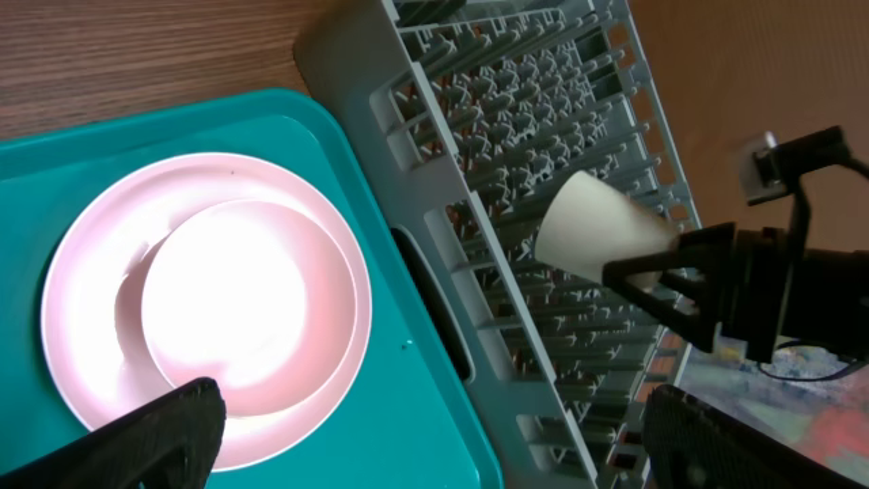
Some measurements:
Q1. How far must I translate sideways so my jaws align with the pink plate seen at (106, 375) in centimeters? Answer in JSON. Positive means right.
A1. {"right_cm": -16.5}

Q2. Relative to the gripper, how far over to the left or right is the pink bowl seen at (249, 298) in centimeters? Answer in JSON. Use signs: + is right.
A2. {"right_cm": -12.0}

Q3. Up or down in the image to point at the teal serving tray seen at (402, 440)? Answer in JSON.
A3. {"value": "down"}

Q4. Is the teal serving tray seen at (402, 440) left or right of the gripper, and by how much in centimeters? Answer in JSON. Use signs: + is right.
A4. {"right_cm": -2.6}

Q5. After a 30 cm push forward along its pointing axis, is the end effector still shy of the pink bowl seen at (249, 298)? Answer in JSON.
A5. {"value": false}

